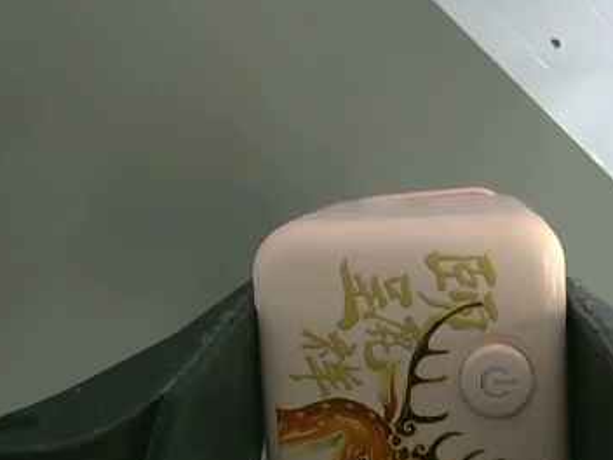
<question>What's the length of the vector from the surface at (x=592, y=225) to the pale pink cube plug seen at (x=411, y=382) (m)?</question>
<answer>0.310m</answer>
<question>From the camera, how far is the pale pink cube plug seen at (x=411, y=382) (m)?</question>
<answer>0.124m</answer>
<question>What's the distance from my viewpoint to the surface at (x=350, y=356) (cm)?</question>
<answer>12.6cm</answer>
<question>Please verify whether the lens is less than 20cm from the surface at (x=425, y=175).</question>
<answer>no</answer>
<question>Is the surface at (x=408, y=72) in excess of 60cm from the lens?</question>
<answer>no</answer>
